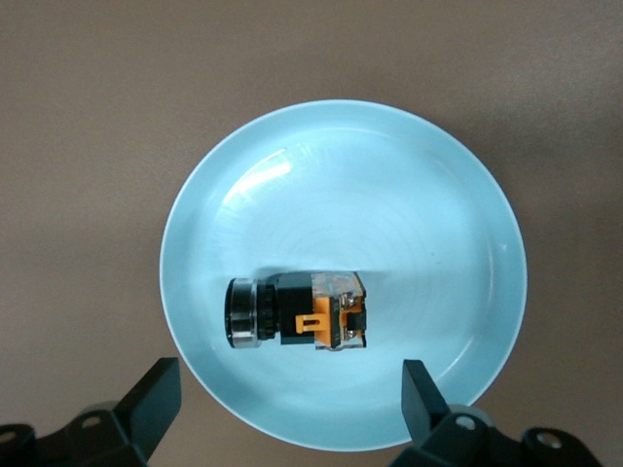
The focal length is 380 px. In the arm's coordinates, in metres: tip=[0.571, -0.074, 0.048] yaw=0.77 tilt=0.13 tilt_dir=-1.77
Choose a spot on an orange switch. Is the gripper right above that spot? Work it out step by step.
Orange switch: at (297, 311)
Where the gripper would land: (306, 329)
Gap right in the picture ≈ 0.001 m
Gap up in the picture ≈ 0.025 m
Picture right, in the arm's axes = (cos(yaw), sin(yaw)) = (cos(0.77), sin(0.77)) = (0.718, 0.696)
Picture up, in the arm's axes = (-sin(yaw), cos(yaw)) = (-0.696, 0.718)
Move = gap right × picture right + gap up × picture up = 0.001 × (0.718, 0.696) + 0.025 × (-0.696, 0.718) = (-0.017, 0.019) m
Target = tip + move = (0.571, -0.074) + (-0.017, 0.019) = (0.554, -0.055) m
Length of the move = √((-0.017)² + 0.019²) = 0.025 m
Lined up (within 0.02 m)? 0.025 ≥ 0.02, so no
